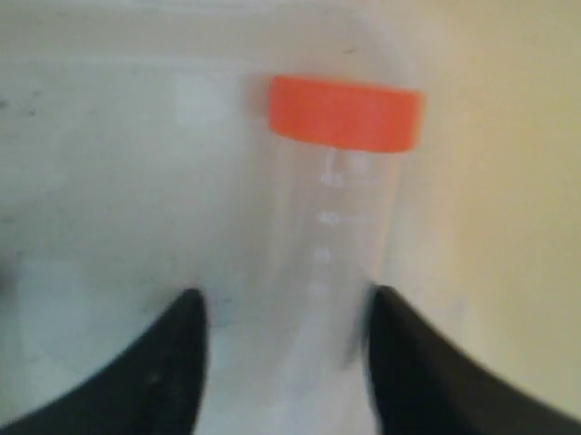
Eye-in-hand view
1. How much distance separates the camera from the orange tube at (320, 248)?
5.2 inches from the camera.
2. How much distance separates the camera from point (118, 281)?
4.7 inches from the camera.
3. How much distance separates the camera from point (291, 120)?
3.9 inches from the camera.
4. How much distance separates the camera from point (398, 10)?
4.4 inches from the camera.
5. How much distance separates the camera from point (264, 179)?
4.7 inches from the camera.
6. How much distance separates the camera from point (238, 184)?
4.7 inches from the camera.
